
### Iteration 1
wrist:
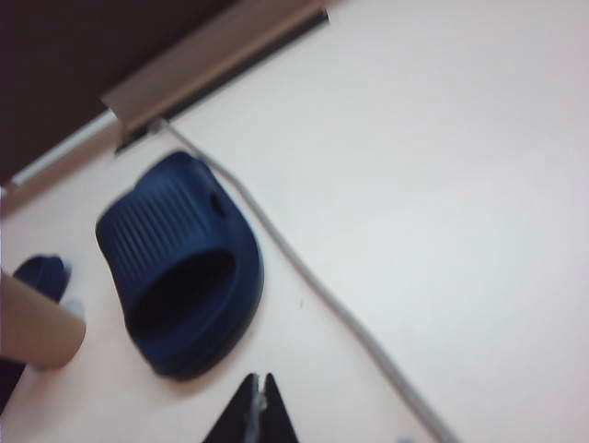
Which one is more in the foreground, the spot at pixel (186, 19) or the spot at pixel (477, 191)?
spot at pixel (477, 191)

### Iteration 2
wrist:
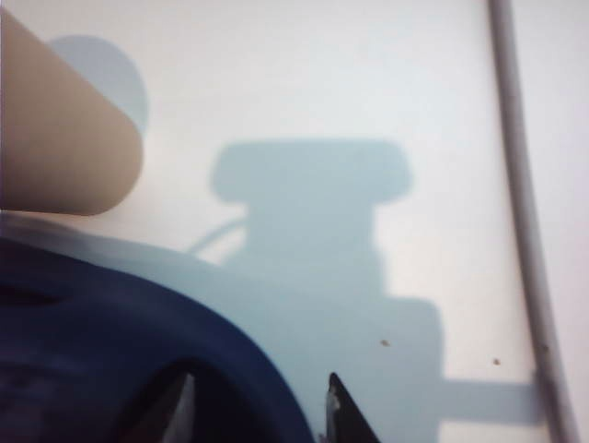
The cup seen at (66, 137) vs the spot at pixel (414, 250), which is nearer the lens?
cup seen at (66, 137)
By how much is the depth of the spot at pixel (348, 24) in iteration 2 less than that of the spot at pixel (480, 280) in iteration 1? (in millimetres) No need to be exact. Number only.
37
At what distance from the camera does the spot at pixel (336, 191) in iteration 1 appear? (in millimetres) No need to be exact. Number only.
328
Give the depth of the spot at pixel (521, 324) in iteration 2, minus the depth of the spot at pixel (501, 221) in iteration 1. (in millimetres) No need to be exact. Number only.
-76
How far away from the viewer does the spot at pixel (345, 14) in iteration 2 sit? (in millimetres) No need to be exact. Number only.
188
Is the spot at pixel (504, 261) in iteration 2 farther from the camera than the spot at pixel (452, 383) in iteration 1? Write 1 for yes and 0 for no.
0
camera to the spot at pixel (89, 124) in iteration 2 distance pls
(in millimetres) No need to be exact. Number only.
138
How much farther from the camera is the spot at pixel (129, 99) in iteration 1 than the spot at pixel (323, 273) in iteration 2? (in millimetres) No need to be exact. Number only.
494
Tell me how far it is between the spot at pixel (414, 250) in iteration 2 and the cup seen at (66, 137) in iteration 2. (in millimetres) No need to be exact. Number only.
132
